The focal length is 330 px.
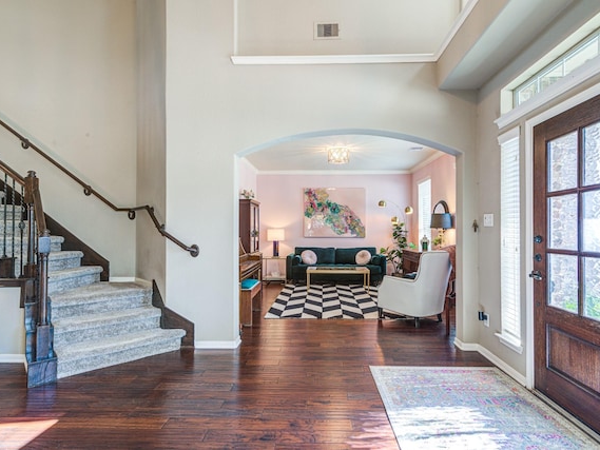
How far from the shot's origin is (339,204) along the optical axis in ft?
27.1

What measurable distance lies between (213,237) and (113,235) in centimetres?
165

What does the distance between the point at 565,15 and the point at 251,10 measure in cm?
303

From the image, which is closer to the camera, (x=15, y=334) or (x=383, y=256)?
(x=15, y=334)

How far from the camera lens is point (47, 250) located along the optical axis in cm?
278

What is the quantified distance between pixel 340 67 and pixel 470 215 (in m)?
2.04

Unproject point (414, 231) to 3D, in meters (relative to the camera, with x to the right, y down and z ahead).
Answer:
(2.76, 0.15, 7.84)

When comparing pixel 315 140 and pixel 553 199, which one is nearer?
pixel 553 199

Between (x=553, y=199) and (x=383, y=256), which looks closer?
(x=553, y=199)

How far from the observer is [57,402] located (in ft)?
8.02

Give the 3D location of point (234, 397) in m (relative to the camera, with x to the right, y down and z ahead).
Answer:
(-0.48, 1.27, 2.46)

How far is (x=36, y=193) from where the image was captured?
2.97 m

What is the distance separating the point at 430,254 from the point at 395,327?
3.32 ft

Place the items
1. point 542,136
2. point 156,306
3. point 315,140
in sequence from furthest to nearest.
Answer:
point 315,140 → point 156,306 → point 542,136

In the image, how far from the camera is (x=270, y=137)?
138 inches

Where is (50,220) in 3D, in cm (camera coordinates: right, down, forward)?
(-307, -5, 420)

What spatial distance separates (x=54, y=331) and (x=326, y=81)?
343 cm

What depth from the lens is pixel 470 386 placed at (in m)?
2.58

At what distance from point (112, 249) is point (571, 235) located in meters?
4.67

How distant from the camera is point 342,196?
27.0 ft

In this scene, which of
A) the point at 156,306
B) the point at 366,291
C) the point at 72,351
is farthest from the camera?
the point at 366,291

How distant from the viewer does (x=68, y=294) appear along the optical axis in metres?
3.40

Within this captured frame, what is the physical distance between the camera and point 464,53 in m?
2.70
